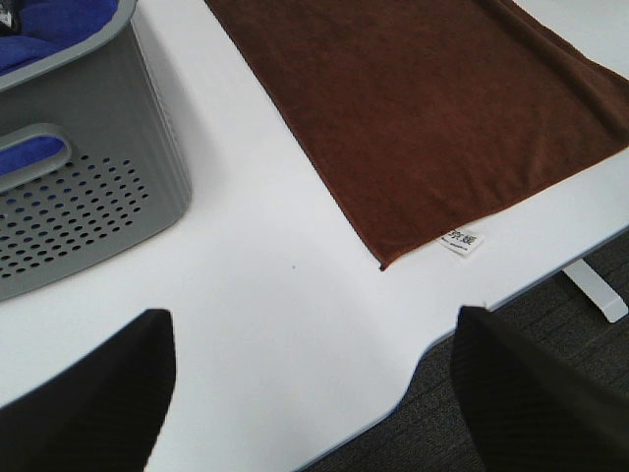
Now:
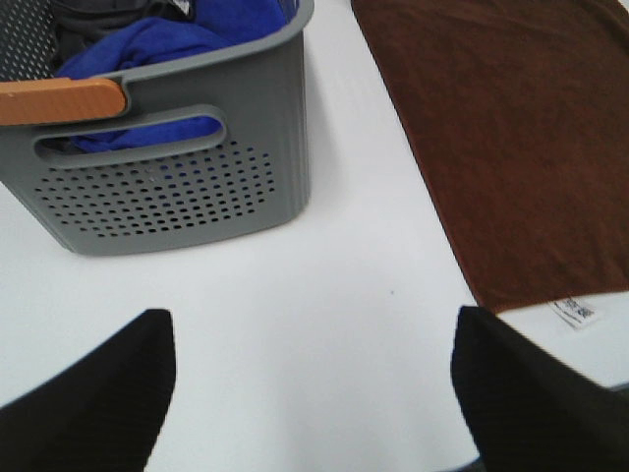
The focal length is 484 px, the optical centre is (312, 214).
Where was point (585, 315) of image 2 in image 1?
[469, 242]
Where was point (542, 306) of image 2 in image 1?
[431, 243]
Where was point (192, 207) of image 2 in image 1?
[59, 235]
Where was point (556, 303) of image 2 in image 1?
[443, 237]
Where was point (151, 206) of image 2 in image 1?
[11, 245]
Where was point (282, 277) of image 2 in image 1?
[181, 282]
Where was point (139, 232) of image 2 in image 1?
[5, 275]
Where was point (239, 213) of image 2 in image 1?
[116, 228]
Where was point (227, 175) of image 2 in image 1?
[89, 192]
